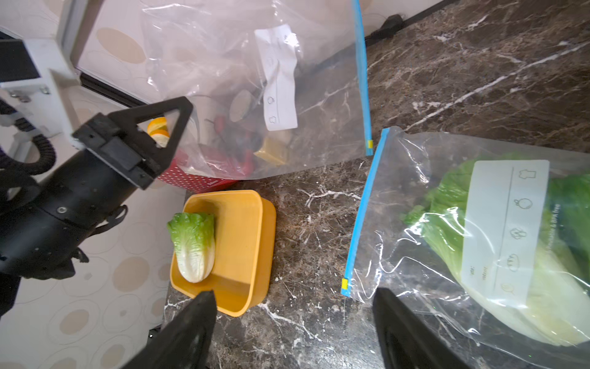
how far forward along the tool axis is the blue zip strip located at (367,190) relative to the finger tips 24 cm
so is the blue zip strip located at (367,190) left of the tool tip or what no
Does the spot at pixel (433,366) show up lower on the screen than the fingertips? yes
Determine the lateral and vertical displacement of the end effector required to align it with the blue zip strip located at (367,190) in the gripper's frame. right: 12 cm / down: 7 cm
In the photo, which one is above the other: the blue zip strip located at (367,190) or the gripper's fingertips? the blue zip strip located at (367,190)
